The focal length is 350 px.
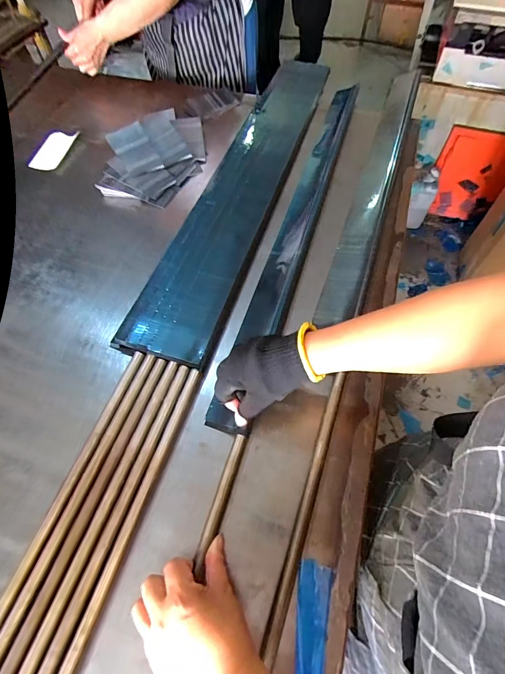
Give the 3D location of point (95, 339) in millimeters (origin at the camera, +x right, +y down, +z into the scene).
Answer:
(-236, 4, 527)

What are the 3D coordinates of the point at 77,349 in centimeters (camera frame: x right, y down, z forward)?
(-26.1, 1.9, 52.1)

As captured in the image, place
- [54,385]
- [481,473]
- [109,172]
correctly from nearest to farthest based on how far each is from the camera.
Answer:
[481,473]
[54,385]
[109,172]

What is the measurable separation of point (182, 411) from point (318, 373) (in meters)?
0.191

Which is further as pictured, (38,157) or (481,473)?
(38,157)

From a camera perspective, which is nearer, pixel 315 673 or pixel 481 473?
pixel 481 473

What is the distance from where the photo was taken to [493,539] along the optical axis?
18.8 cm

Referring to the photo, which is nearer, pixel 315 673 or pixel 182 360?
pixel 315 673

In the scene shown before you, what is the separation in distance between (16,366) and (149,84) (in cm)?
81.5

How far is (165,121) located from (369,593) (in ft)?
2.906

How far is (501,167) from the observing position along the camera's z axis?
4.893 feet

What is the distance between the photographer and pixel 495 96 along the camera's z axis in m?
1.299

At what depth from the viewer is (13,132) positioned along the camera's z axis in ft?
2.645

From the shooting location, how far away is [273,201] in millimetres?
657

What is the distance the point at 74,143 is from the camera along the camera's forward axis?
791 millimetres

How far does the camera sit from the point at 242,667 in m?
0.280

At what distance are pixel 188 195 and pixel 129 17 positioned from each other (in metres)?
0.553

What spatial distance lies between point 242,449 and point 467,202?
5.742 feet

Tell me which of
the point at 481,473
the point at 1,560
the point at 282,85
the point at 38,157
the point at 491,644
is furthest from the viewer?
the point at 282,85

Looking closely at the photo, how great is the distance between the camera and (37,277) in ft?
1.931

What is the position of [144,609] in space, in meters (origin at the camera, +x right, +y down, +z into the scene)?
(-0.102, 0.257, 0.329)

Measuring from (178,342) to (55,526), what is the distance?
25.8 centimetres

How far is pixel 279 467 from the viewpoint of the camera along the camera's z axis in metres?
0.430
